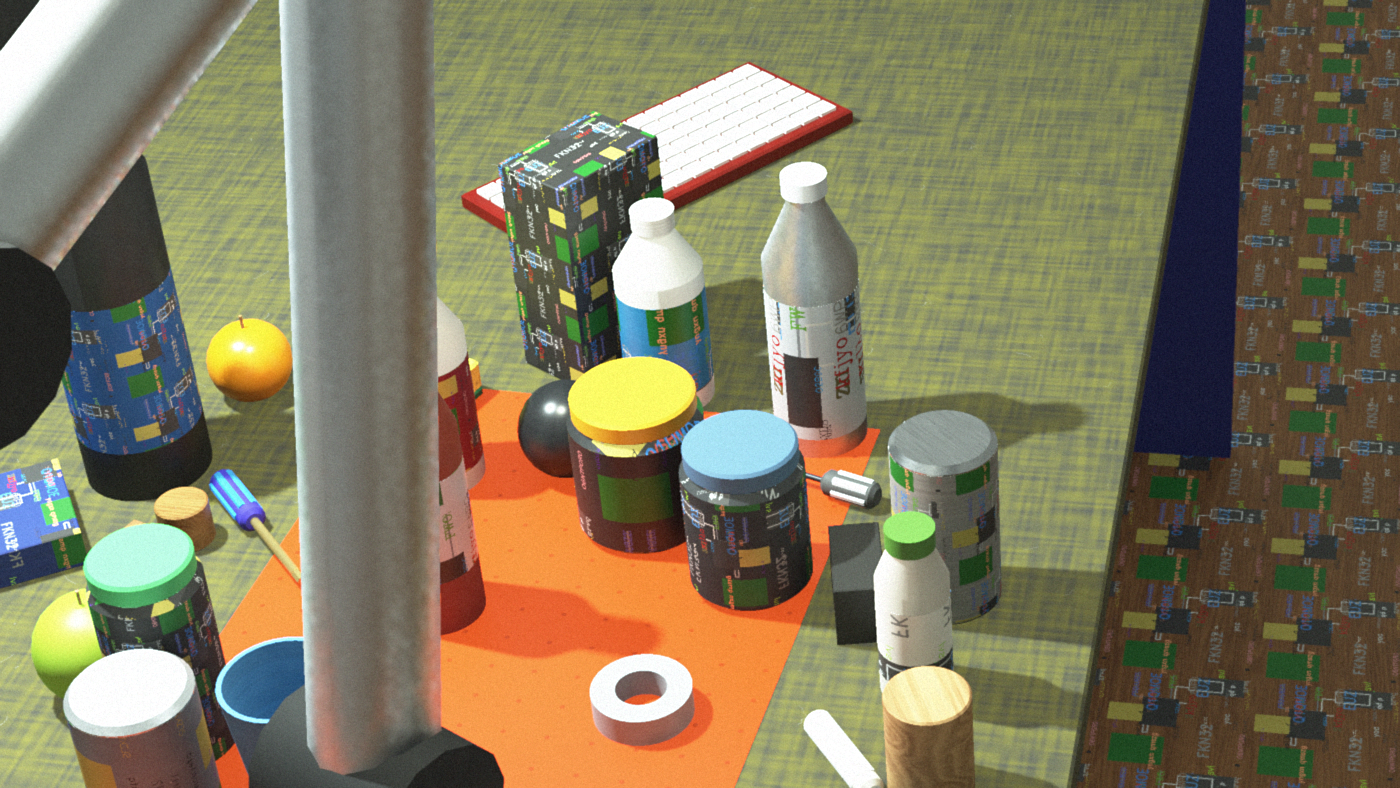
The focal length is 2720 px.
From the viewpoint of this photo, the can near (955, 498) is 1.6 metres away.
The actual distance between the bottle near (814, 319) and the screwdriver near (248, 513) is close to 0.4 metres.
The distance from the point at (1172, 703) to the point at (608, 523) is 1.2 metres.
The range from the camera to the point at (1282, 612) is 2.9 metres.
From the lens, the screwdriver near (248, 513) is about 1.8 metres away.
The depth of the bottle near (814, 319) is 1.8 metres.
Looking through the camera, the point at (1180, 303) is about 3.1 metres away.
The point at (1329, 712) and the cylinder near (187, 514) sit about 1.4 metres from each other.
